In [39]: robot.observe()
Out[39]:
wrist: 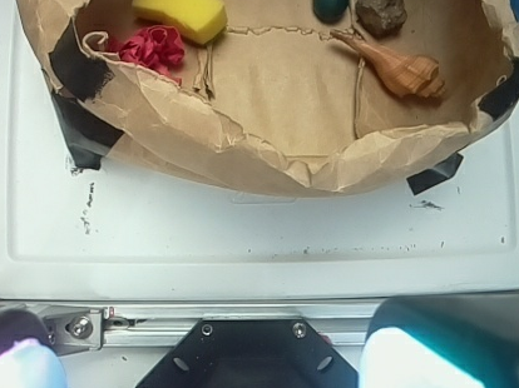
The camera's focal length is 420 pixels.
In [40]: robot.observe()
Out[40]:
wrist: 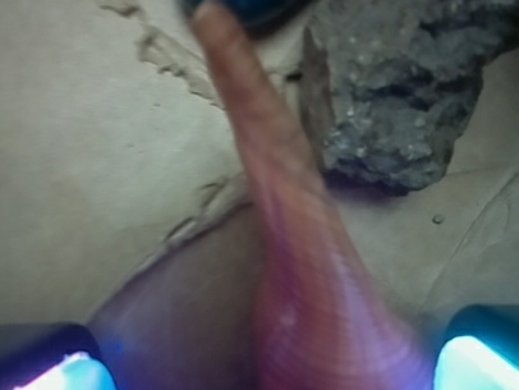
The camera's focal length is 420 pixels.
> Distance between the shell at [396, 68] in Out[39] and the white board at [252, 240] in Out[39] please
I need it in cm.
14.9
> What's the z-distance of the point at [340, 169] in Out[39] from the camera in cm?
17.4
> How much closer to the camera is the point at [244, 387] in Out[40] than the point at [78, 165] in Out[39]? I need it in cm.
19.6
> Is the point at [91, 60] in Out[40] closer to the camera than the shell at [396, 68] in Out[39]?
Yes.
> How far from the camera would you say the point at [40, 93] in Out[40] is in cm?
8.0
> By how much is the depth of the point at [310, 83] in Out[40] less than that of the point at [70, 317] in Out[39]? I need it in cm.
20.3
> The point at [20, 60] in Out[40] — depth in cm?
8.0
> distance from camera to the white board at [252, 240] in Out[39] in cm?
29.1
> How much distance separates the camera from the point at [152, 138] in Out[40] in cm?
8.2
